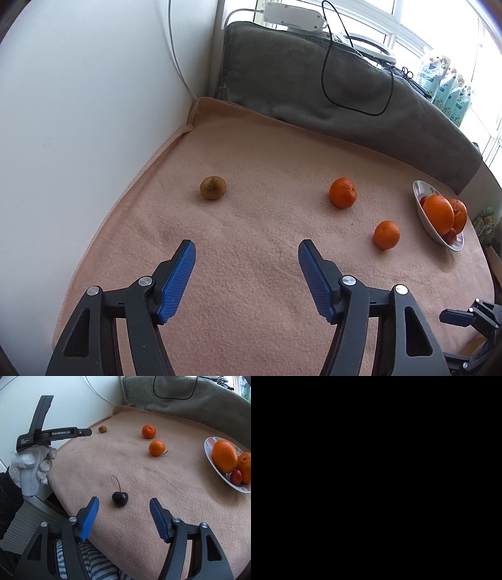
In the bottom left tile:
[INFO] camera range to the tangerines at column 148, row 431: 25.7 centimeters
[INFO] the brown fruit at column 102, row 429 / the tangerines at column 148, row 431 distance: 17.1 centimeters
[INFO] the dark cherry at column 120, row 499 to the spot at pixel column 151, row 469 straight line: 8.6 centimeters
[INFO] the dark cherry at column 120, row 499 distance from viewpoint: 15.1 centimeters
